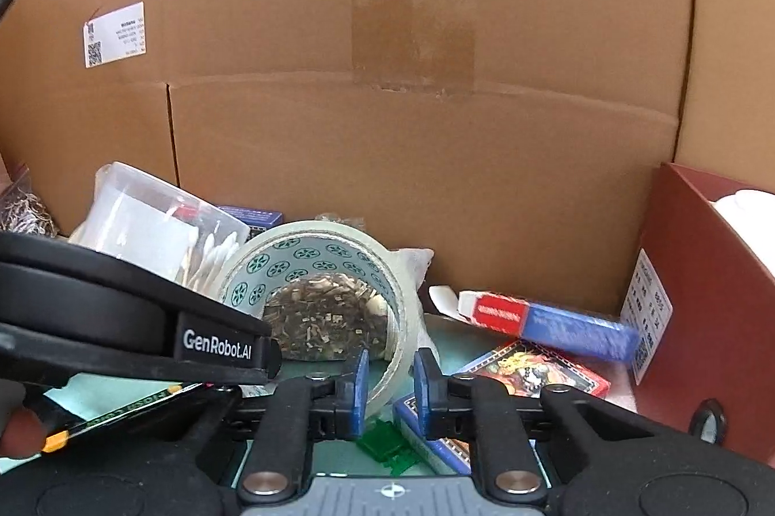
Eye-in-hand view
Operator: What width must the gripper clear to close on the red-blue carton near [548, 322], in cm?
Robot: 2.0cm
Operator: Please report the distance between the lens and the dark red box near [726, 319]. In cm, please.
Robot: 11.7cm
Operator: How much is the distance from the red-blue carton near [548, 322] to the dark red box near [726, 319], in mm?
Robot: 98mm
